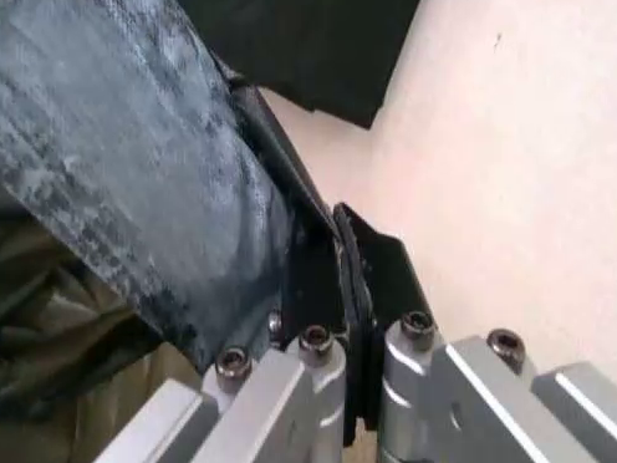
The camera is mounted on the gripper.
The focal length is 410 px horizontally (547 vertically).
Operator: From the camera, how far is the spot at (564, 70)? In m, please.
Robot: 0.318m
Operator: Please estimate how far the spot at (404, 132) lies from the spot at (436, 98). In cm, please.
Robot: 4.2cm
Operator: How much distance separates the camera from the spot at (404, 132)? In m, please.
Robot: 0.405m
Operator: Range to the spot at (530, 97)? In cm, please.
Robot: 33.8cm
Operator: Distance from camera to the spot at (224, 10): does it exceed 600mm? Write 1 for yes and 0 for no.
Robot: 0
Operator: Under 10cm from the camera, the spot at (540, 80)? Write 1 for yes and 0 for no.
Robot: 0
